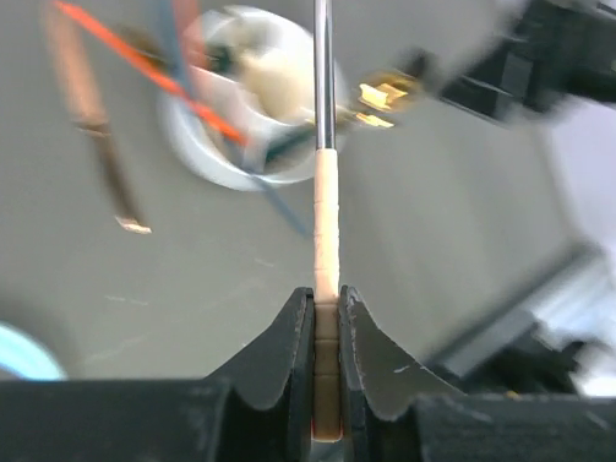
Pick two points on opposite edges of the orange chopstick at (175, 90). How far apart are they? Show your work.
Physical size ≈ 21.2 cm
Edges: (59, 0), (245, 144)
Apparent size = √((245 - 59)² + (144 - 0)²) = 235 px
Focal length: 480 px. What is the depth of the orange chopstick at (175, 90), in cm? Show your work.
Distance from the camera = focal length × physical size / apparent size = 480 × 21.2 / 235 = 43.3 cm
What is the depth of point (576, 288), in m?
0.77
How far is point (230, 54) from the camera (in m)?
0.43
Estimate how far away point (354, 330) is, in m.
0.11
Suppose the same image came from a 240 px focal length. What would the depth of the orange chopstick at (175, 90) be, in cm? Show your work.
Distance from the camera = focal length × physical size / apparent size = 240 × 21.2 / 235 = 21.7 cm
